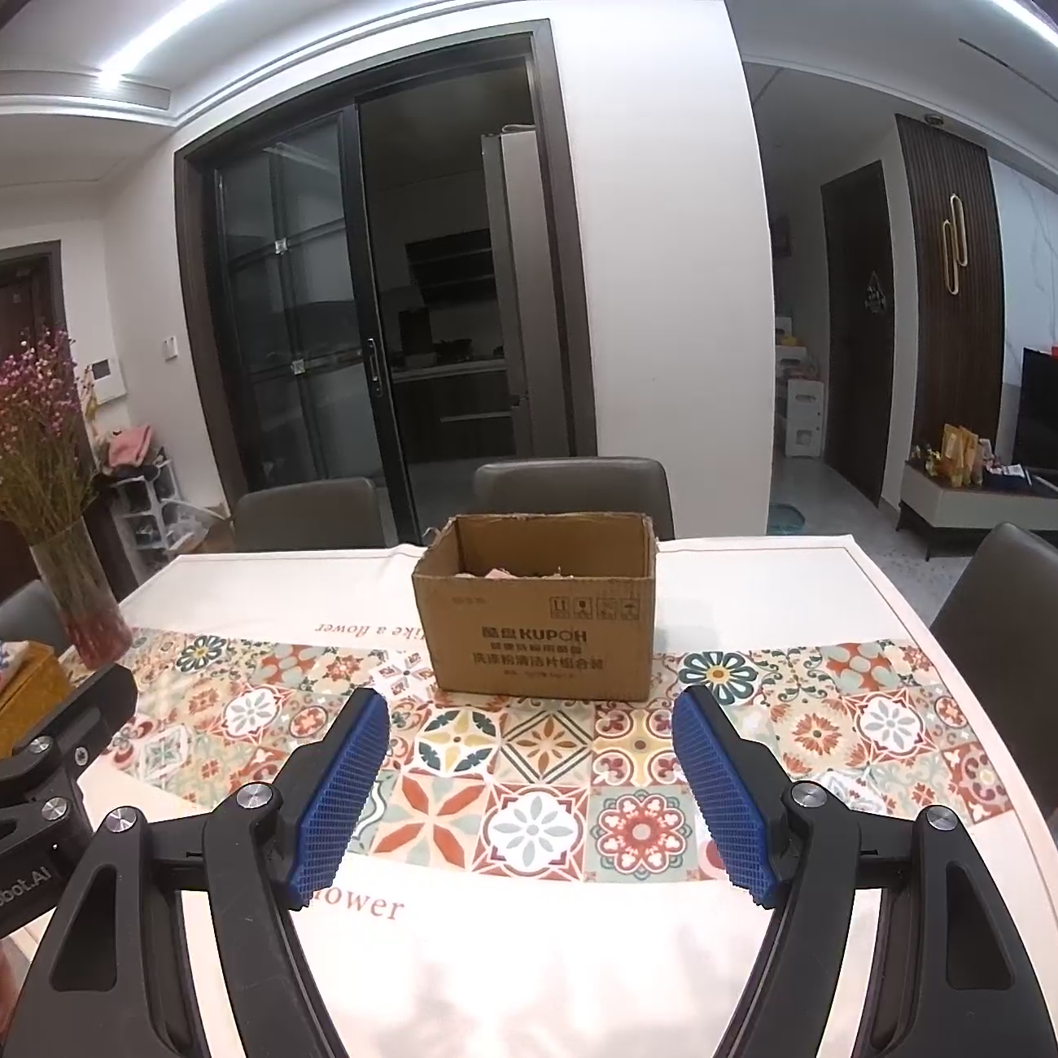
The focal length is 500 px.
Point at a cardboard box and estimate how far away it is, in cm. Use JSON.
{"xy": [542, 633], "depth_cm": 47.4}
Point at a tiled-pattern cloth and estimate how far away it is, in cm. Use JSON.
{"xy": [528, 788], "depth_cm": 41.8}
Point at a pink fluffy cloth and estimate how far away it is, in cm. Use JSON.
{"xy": [130, 446], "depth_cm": 162.6}
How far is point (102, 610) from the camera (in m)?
0.61
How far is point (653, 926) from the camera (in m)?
0.29
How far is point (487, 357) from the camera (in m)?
3.39
